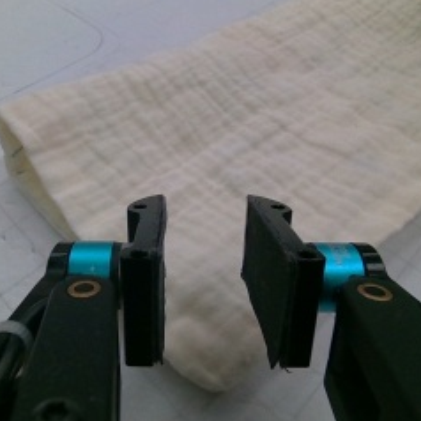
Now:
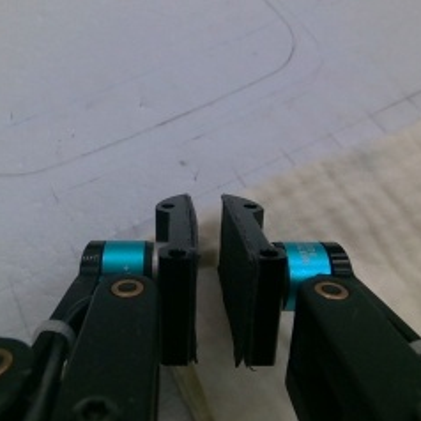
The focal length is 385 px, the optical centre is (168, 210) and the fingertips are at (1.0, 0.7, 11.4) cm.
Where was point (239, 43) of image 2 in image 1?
[65, 43]
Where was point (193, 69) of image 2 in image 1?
[36, 61]
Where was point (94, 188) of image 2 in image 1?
out of view
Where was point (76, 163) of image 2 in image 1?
out of view
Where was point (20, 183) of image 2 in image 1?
out of view
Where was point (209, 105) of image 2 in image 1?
[47, 77]
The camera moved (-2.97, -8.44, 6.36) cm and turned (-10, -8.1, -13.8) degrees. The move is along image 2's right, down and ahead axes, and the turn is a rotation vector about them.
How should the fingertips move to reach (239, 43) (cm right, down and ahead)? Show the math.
Same point in image 1: (65, 43)
Lens distortion: small
Corrected for the turn = (65, 43) rotated by (10, 8.1, 13.8) degrees = (168, -55)
Parallax in y = -55 − 43 = -98 px
Pixels from centre = -55 − 210 = -265 px
Depth = (focal length × move down − pixels from centre × move ahead) / parallax = (385 × (-8.44) − (-265) × 6.36) / (-98) = (-3249.4 − (-1685.4)) / (-98) = -1564 / (-98) = 16.0 cm
Right of the camera = (x − centre x) × depth / focal length = (239 − 168) × 16.0 / 385 = 3.0 cm
Down from the camera = (y − centre y) × depth / focal length = (43 − 210) × 16.0 / 385 = -6.9 cm
Offset = (right, down, depth) − fingertips = (3.0, -6.9, 16.0) − (1.0, 0.7, 11.4) = (2.0, -7.6, 4.6) cm
Between the fingers? no
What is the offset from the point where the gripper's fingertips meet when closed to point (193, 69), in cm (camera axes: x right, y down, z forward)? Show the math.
Same point in image 1: (36, 61)
Lens distortion: small
Corrected for the turn = (36, 61) rotated by (10, 8.1, 13.8) degrees = (134, -39)
Parallax in y = -39 − 69 = -108 px
Pixels from centre = -39 − 210 = -249 px
Depth = (focal length × move down − pixels from centre × move ahead) / parallax = (385 × (-8.44) − (-249) × 6.36) / (-108) = (-3249.4 − (-1583.64)) / (-108) = -1665.76 / (-108) = 15.4 cm
Right of the camera = (x − centre x) × depth / focal length = (193 − 168) × 15.4 / 385 = 1.0 cm
Down from the camera = (y − centre y) × depth / focal length = (69 − 210) × 15.4 / 385 = -5.6 cm
Offset = (right, down, depth) − fingertips = (1.0, -5.6, 15.4) − (1.0, 0.7, 11.4) = (0.0, -6.3, 4.0) cm
Between the fingers? no
